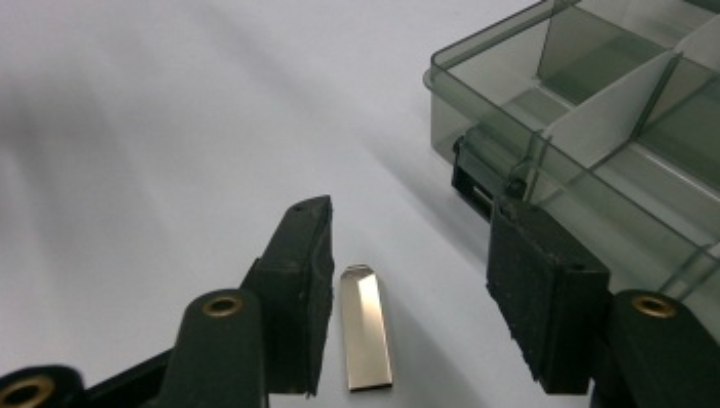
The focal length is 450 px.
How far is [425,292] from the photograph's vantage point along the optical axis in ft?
0.460

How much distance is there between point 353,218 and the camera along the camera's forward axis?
16.0 centimetres

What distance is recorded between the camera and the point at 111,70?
9.14 inches

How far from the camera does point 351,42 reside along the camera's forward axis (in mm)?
230

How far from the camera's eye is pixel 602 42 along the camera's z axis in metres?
0.158

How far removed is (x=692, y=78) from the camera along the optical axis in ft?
0.452

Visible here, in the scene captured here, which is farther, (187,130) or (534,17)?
(187,130)

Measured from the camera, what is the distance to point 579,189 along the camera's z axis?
115mm

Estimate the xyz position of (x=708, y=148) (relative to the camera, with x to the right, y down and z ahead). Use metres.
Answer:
(0.118, -0.019, 0.146)

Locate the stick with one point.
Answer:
(368, 324)

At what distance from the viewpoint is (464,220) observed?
15.6cm

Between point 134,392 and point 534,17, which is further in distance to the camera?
point 534,17

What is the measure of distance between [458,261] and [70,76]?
0.712 ft

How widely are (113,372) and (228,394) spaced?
102 mm

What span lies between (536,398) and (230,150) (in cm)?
14.4

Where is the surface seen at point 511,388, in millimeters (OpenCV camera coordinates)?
(42, 51, 120)

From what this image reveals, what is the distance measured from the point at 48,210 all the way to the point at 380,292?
0.443 ft

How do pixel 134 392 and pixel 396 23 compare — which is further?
pixel 396 23
